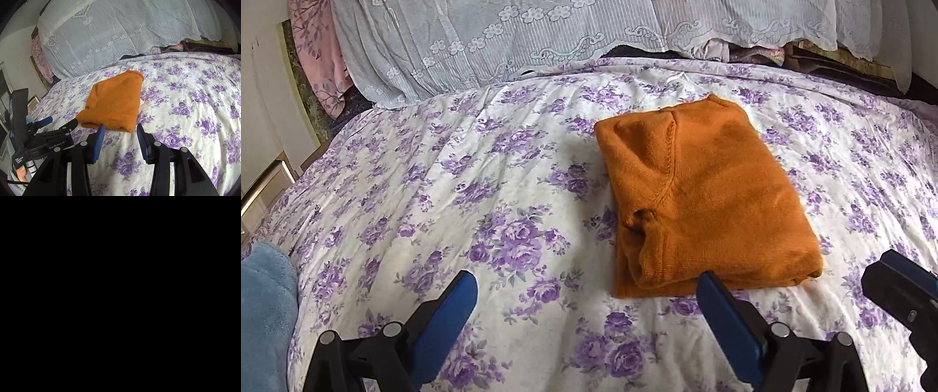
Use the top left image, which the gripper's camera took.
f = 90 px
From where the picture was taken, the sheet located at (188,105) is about 17.5 centimetres away.
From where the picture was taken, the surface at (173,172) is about 8.5 centimetres away.
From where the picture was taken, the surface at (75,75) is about 85.4 centimetres away.
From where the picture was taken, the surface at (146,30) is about 43.6 centimetres away.
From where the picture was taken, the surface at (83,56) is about 68.6 centimetres away.
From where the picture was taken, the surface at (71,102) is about 38.4 centimetres away.
